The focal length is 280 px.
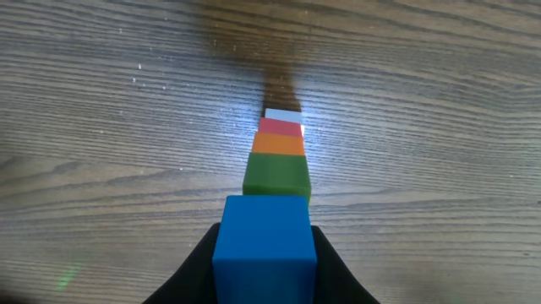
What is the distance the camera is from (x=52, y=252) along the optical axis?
0.266 meters

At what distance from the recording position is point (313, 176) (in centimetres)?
22.1

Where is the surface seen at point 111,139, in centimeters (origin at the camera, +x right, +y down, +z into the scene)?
(-12.0, -1.2, 20.9)

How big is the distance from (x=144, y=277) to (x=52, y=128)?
0.166m

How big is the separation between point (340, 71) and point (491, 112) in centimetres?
11.3

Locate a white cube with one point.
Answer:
(283, 114)

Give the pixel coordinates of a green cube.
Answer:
(276, 176)

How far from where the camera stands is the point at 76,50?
0.590 feet

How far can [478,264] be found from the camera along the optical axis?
26.2cm

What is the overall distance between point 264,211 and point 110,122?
0.167 metres

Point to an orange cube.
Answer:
(277, 144)

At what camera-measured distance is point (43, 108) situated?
0.198 meters

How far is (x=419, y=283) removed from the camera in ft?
0.901

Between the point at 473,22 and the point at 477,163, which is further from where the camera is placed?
the point at 477,163

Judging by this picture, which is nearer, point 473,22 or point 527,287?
point 473,22

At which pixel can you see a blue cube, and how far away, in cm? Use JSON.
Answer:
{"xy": [264, 248], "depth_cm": 7.8}

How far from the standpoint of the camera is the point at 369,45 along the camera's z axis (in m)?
0.175

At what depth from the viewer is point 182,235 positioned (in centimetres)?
25.2

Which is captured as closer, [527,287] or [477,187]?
[477,187]

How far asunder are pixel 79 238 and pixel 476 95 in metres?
0.348

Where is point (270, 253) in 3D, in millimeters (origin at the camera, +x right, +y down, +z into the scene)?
(0, 27, 77)

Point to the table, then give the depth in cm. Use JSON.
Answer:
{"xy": [102, 127], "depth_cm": 20.4}
